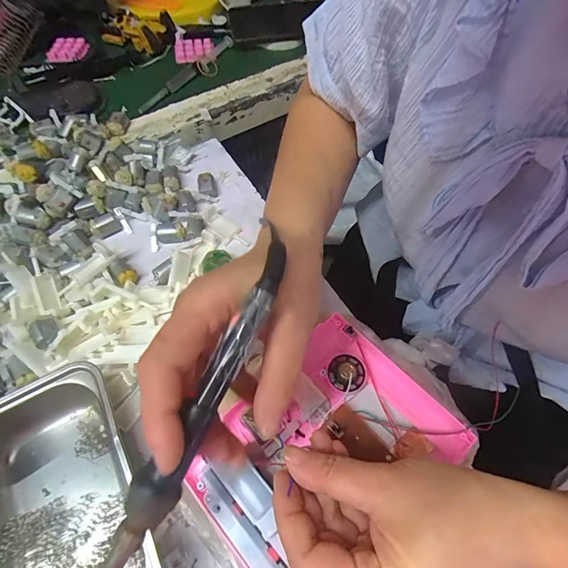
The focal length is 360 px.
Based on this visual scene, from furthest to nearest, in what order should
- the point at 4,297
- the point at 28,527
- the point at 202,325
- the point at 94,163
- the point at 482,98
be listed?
the point at 94,163
the point at 4,297
the point at 28,527
the point at 482,98
the point at 202,325

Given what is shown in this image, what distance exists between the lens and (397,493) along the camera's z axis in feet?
0.561

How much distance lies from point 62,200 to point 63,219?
0.067 feet

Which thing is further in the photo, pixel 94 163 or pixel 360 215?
pixel 360 215

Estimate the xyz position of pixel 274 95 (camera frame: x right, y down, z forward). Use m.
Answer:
(-0.014, -0.261, 0.493)

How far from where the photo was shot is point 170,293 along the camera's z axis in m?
0.344

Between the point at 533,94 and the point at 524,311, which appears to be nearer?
the point at 533,94

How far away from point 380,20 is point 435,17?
0.121 ft

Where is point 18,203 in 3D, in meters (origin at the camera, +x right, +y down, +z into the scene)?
(-0.266, -0.081, 0.357)

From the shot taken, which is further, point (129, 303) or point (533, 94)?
point (129, 303)

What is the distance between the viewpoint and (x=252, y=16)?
0.592 m

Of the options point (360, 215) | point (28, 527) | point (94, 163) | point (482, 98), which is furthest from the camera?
point (360, 215)

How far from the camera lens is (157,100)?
482mm

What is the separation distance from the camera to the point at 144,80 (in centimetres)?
54.9

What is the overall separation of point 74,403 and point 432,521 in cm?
26.3

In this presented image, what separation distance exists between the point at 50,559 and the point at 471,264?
1.175 feet

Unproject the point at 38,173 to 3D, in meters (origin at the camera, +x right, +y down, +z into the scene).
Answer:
(-0.256, -0.116, 0.371)

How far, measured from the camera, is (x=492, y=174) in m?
0.202

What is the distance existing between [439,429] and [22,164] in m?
0.455

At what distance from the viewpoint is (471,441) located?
0.243m

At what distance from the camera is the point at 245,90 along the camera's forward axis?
0.481 meters

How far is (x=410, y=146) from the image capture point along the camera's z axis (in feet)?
0.843

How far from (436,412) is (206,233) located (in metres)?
0.262
